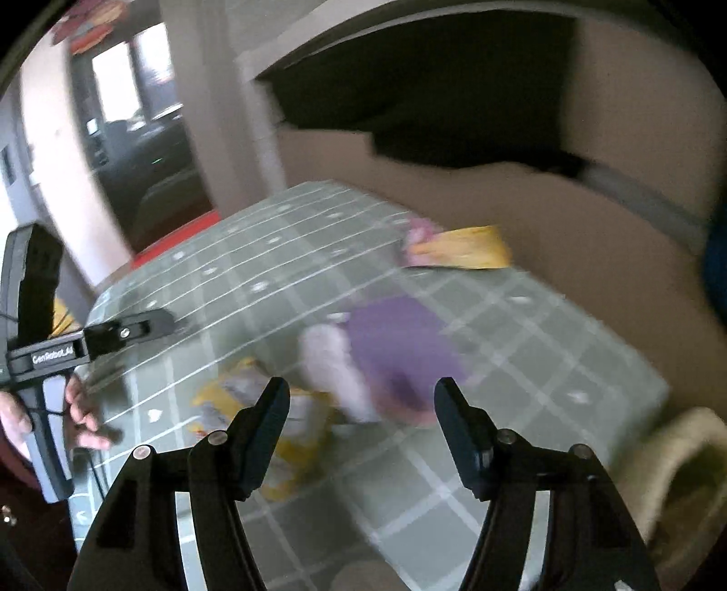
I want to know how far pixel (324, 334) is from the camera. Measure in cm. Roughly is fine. 20 cm, roughly.
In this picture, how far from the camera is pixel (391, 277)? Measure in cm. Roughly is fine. Roughly 28 cm from the viewpoint.
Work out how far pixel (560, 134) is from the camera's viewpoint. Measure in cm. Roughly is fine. Roughly 15 cm from the viewpoint.
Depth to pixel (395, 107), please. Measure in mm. It's about 272 mm away.
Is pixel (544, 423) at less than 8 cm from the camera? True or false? False
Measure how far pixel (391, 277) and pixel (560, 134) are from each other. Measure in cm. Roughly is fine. Close to 21 cm.
